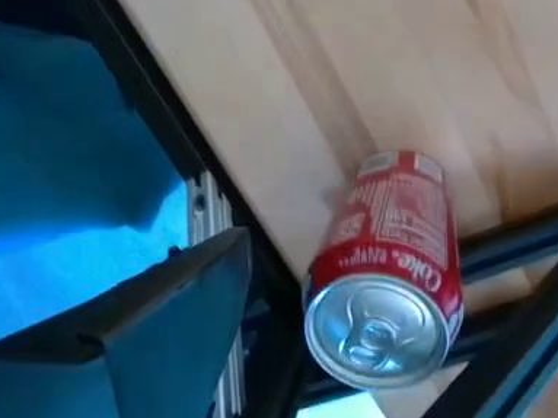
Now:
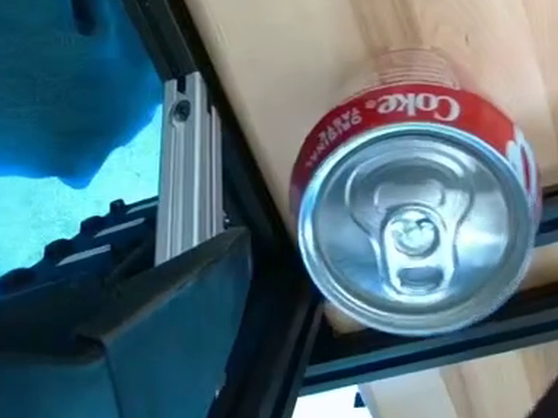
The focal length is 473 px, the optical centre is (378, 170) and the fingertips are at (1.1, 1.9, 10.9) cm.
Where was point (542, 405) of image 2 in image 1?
[439, 402]
